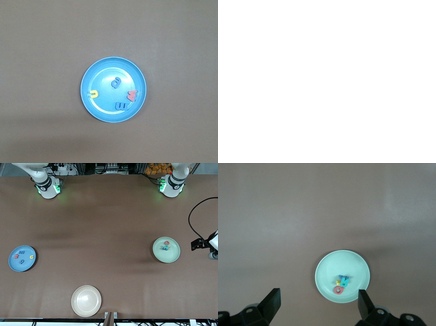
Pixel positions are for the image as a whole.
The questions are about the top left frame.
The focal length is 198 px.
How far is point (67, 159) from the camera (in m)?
0.64
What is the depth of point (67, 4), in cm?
59.3
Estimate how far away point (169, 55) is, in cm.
60.5
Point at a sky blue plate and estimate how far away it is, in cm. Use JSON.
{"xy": [101, 75], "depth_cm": 60.6}
